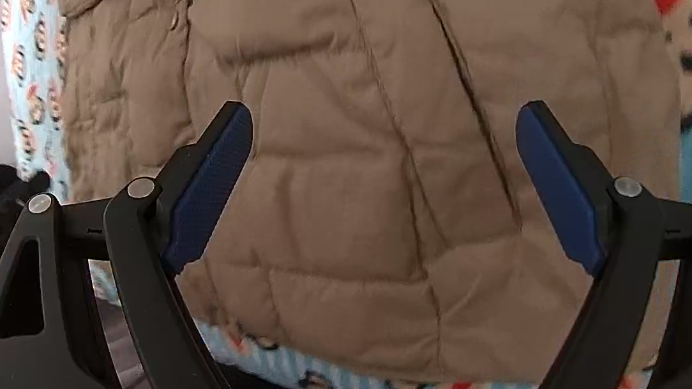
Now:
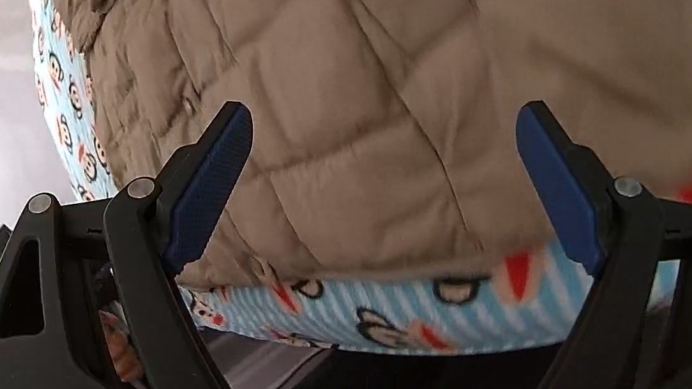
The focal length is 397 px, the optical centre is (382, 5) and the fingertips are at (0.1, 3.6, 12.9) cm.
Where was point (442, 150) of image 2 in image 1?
[444, 311]
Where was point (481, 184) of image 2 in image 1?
[465, 339]
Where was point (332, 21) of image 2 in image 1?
[386, 193]
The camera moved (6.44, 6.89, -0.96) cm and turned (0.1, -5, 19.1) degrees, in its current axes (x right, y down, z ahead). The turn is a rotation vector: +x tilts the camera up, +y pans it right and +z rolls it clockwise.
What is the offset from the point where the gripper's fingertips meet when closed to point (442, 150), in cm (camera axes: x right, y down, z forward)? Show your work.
In image 1: (444, 311)
Lens distortion: too large to triangulate
Estimated depth ≈ 14.2 cm
Right of the camera ≈ 2.3 cm
Down from the camera ≈ 5.5 cm
Offset = (right, down, depth) - fingertips = (2.3, 5.5, 14.2) - (0.1, 3.6, 12.9) = (2.2, 1.9, 1.3) cm
Would closing now pinch that exact spot? no
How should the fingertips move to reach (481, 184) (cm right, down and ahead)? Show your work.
In image 1: (465, 339)
Lens distortion: too large to triangulate
Estimated depth ≈ 13.4 cm
Right of the camera ≈ 3.7 cm
Down from the camera ≈ 6.7 cm
Offset = (right, down, depth) - fingertips = (3.7, 6.7, 13.4) - (0.1, 3.6, 12.9) = (3.6, 3.1, 0.5) cm
Would closing now pinch that exact spot? no
